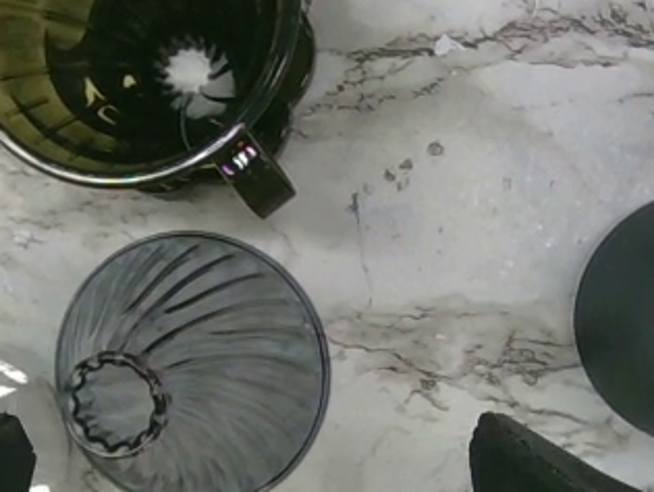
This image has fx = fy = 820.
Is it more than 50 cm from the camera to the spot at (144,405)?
Nope.
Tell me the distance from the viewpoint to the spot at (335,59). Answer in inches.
12.3 in.
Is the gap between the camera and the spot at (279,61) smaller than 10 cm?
Nope.
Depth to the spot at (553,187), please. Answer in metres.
0.303 m.
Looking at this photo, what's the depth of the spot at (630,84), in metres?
0.302 m.
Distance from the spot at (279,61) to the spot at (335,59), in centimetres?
8.4 cm.
